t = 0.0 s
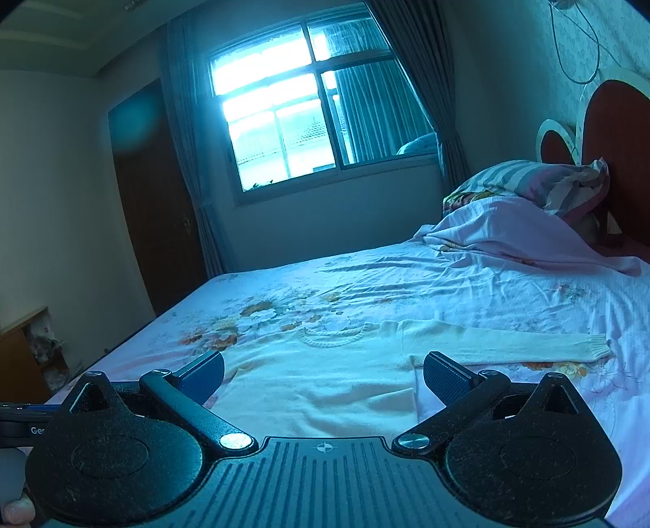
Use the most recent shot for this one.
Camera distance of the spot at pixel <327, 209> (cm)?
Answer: It's 217 cm away.
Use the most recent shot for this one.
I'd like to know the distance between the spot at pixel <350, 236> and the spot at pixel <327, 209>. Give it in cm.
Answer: Around 26 cm, point to point.
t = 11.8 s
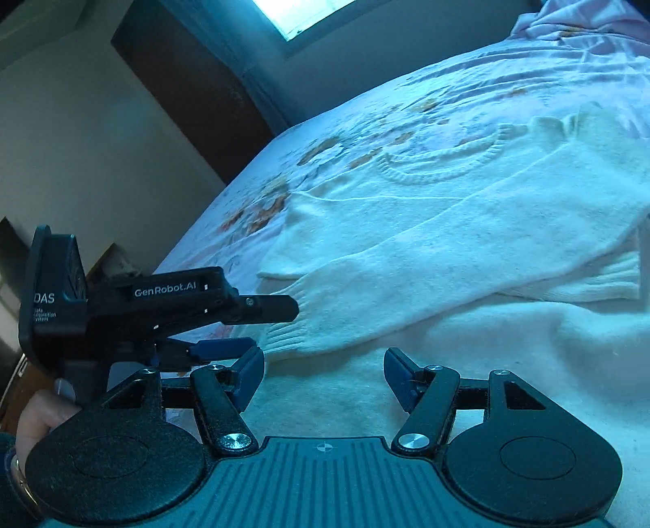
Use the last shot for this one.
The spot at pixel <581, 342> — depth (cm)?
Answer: Around 10 cm.
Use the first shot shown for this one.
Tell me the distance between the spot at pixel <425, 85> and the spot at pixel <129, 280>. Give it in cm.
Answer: That's roughly 307 cm.
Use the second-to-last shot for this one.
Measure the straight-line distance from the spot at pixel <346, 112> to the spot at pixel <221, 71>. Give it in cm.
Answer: approx 119 cm
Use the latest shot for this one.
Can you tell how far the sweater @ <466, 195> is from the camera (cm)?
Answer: Somewhere near 24 cm.
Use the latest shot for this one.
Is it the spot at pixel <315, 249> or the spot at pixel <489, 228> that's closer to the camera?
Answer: That's the spot at pixel <489, 228>.
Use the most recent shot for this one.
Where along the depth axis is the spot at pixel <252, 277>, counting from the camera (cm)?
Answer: Looks like 38 cm.
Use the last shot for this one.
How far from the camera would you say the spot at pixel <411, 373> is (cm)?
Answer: Depth: 10 cm.
